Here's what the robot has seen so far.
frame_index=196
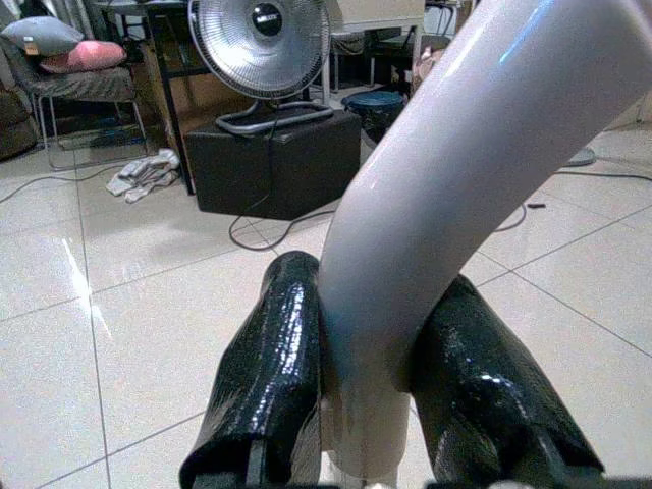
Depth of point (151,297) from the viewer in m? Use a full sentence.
Judging by eye, point (151,297) is 1.09 m from the camera.
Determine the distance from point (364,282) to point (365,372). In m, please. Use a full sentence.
The direct distance between point (364,282) and point (365,372) works out to 0.02 m.
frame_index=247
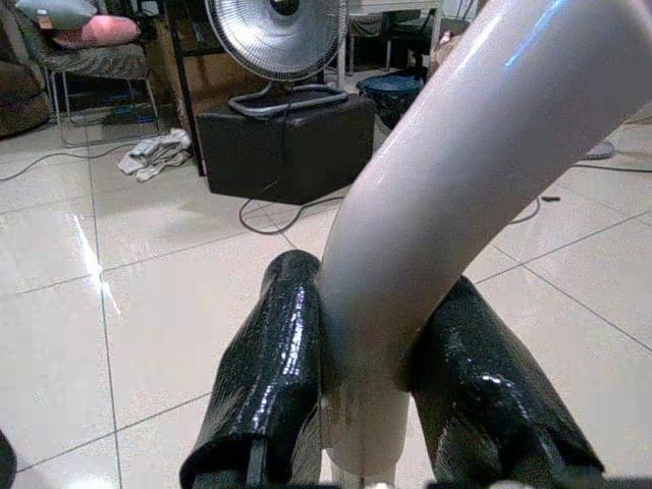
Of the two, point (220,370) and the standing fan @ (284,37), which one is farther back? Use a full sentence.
In this photo, of point (220,370) and the standing fan @ (284,37), the more distant one is the standing fan @ (284,37).
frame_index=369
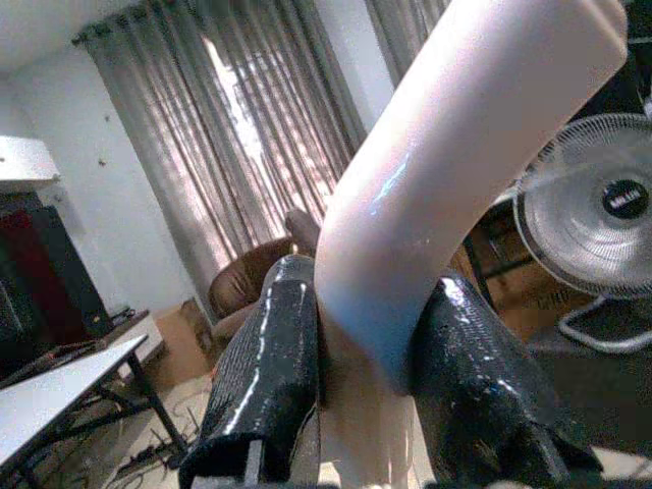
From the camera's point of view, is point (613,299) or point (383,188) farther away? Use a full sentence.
Of point (383,188) and point (613,299), the one sitting further away is point (613,299).
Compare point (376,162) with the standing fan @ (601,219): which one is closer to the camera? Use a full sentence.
The nearer to the camera, of point (376,162) and the standing fan @ (601,219), is point (376,162).
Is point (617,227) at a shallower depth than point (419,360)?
No
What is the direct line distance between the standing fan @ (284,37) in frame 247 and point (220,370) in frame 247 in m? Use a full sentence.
A string stretched from the standing fan @ (284,37) in frame 247 to point (220,370) in frame 247 would measure 1.34 m.
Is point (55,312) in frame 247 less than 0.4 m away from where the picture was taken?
No
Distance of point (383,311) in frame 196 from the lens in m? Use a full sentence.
The depth of point (383,311) in frame 196 is 0.07 m.
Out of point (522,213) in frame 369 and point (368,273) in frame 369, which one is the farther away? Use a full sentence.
Of point (522,213) in frame 369 and point (368,273) in frame 369, the more distant from the viewpoint is point (522,213) in frame 369.
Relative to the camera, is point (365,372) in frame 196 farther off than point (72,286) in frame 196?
No
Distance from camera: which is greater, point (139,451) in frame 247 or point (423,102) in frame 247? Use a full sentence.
Of point (139,451) in frame 247 and point (423,102) in frame 247, the one farther from the camera is point (139,451) in frame 247.
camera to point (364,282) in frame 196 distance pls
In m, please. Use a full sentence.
The camera's distance to point (364,282) in frame 196 comes out to 0.06 m.
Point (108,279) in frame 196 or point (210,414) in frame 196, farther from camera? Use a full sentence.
For point (108,279) in frame 196 versus point (210,414) in frame 196, the deeper object is point (108,279) in frame 196.
